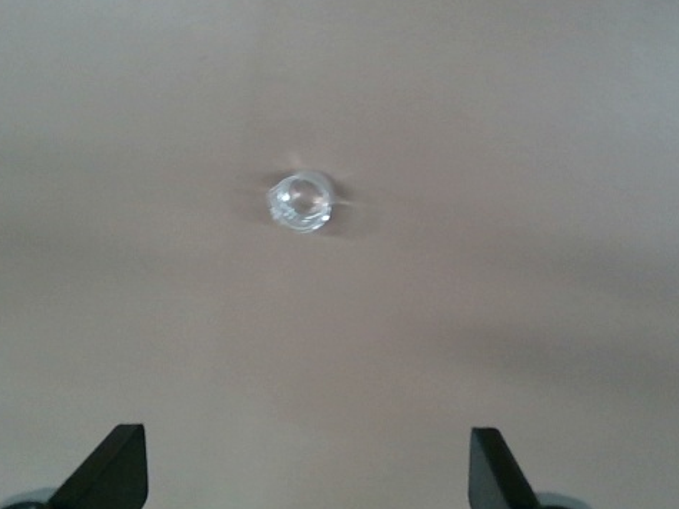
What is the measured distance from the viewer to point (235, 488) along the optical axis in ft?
1.99

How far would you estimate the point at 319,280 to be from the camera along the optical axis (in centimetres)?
53.1

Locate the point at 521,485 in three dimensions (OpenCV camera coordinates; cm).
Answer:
(3.9, 5.0, 12.0)

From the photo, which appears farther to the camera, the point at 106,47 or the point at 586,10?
the point at 106,47

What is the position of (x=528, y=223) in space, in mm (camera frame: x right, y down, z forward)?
(172, -28, 500)

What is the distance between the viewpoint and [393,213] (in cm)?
50.7

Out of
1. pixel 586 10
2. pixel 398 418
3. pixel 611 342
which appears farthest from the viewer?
pixel 398 418

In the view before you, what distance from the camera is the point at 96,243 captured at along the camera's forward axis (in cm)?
54.0

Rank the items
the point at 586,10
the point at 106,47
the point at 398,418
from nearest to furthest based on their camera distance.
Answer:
1. the point at 586,10
2. the point at 106,47
3. the point at 398,418

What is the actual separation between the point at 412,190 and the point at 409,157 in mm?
30

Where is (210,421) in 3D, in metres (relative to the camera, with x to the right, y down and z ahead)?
(-0.134, 0.174, 0.585)

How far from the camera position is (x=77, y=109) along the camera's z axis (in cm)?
50.4

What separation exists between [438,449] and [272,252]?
266 millimetres

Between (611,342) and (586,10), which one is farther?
(611,342)

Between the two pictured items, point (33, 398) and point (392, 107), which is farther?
point (33, 398)

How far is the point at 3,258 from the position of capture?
0.55m

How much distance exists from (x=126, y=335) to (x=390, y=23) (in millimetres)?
393

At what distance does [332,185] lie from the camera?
50.5 cm

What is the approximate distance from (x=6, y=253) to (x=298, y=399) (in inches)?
12.78

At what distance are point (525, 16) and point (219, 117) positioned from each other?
0.28 metres

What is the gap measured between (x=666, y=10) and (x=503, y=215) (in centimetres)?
21.2

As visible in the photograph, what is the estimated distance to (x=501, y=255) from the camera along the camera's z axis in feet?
1.67

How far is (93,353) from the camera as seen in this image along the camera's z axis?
57.4 centimetres
